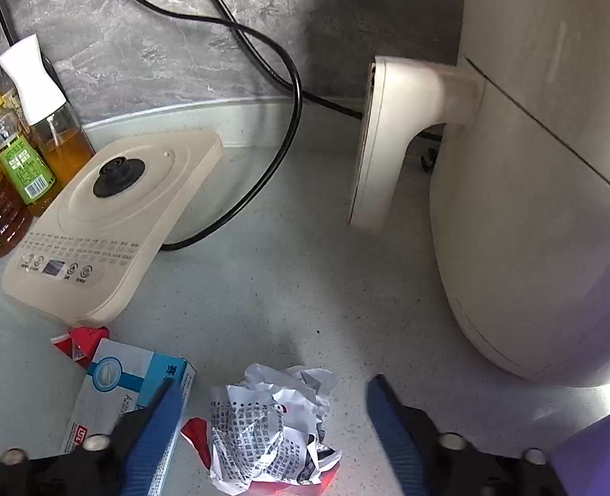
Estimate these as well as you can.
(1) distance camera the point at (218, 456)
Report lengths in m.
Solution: around 0.099 metres
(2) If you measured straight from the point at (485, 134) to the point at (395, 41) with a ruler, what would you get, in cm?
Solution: around 16.9 centimetres
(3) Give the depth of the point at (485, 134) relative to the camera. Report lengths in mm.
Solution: around 122 millimetres
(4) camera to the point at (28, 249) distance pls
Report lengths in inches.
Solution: around 8.3 inches
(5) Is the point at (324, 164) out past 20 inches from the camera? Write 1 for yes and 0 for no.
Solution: 0
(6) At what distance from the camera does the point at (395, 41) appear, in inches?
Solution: around 9.0 inches
